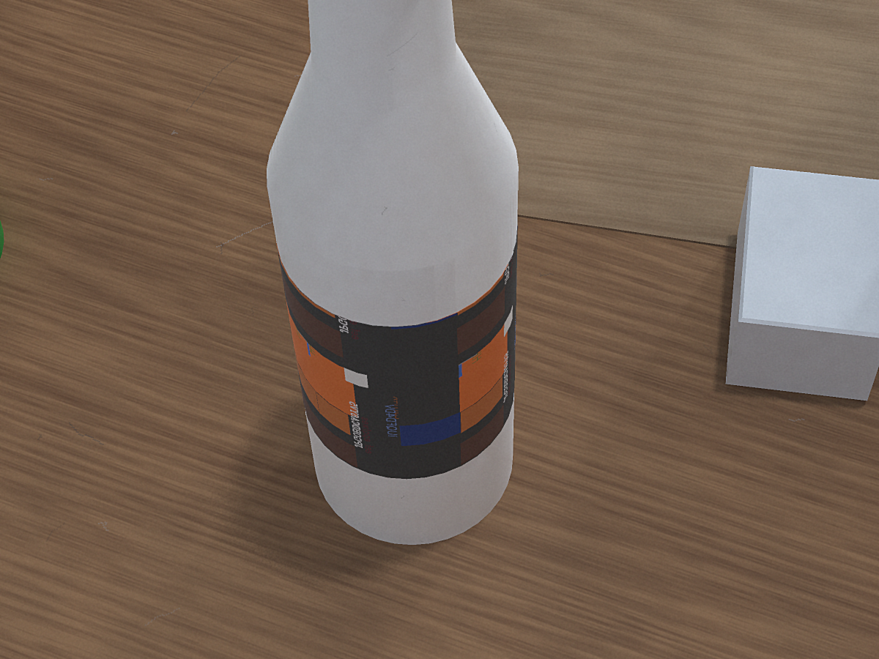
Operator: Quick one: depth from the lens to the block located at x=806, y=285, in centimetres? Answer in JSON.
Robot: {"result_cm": 52.1}
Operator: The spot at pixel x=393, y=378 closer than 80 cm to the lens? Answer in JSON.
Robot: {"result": true}
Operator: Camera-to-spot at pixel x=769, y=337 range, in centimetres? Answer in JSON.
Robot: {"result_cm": 52.0}
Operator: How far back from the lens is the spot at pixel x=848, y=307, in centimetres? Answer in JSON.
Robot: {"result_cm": 51.7}
